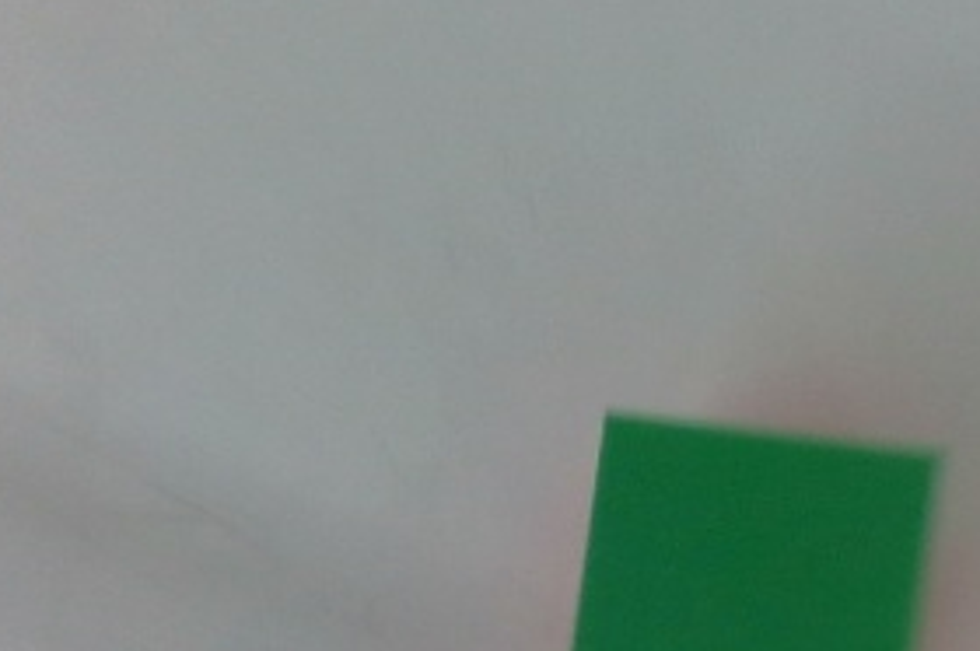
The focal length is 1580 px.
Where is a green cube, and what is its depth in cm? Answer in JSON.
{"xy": [761, 530], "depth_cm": 23.3}
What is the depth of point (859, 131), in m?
0.339
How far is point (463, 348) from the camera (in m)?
0.339
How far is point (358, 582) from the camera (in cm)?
33.2
